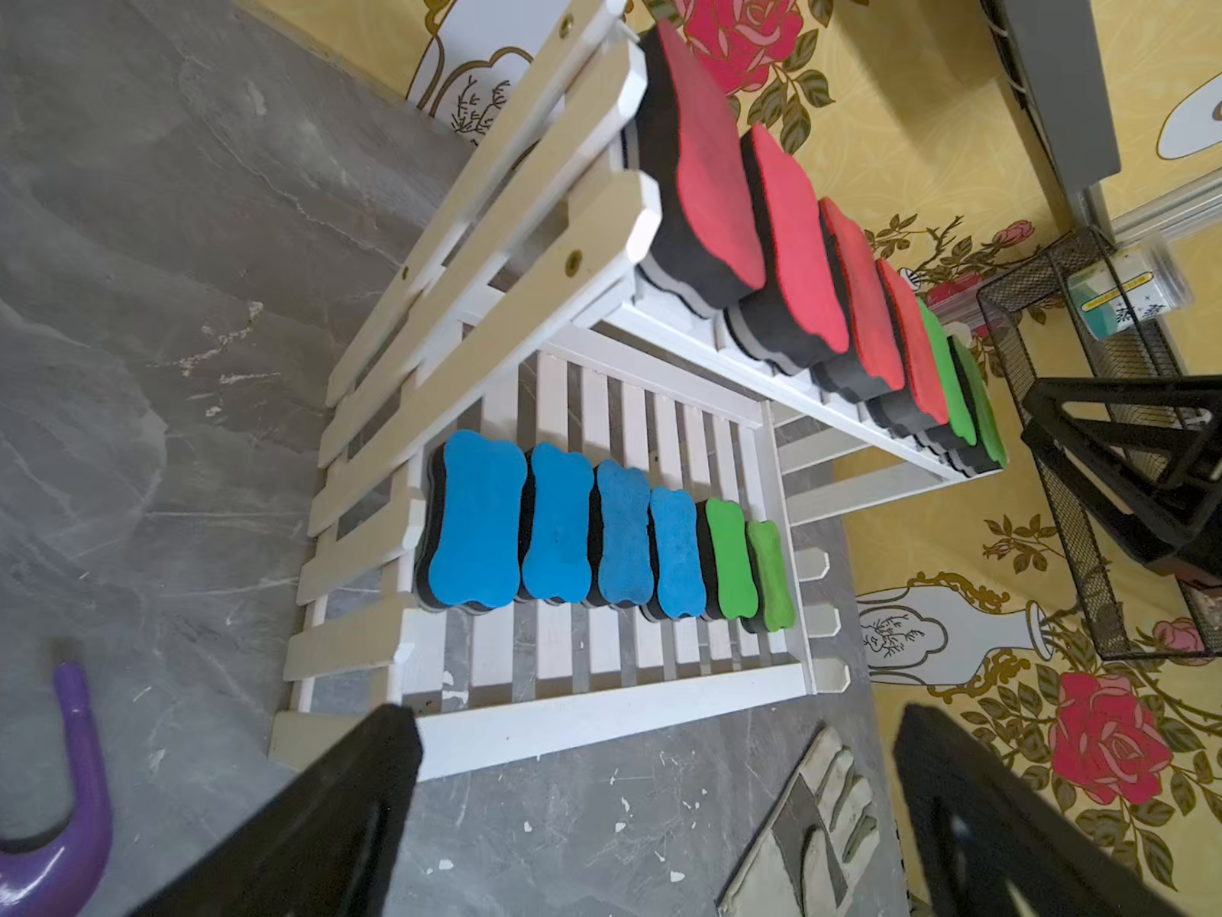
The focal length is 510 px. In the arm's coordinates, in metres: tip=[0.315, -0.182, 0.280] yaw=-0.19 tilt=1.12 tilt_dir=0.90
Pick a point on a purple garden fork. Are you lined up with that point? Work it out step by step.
Purple garden fork: pixel (43, 883)
Going straight down, the gripper lands at: (306, 720)
Offset right in the image ~ -0.074 m
Offset up in the image ~ -0.053 m
Image right, in the arm's axes = (cos(yaw), sin(yaw)) = (cos(-0.19), sin(-0.19)) = (0.982, -0.189)
Image up, in the arm's axes = (-sin(yaw), cos(yaw)) = (0.189, 0.982)
Move = offset right * image right + offset up * image up = -0.074 * (0.982, -0.189) + (-0.053) * (0.189, 0.982) = (-0.083, -0.038) m
Goal = tip + move = (0.315, -0.182) + (-0.083, -0.038) = (0.232, -0.220) m
Length of the move = sqrt((-0.083)**2 + (-0.038)**2) = 0.091 m
Lined up (within 0.02 m)? 0.091 >= 0.02, so no
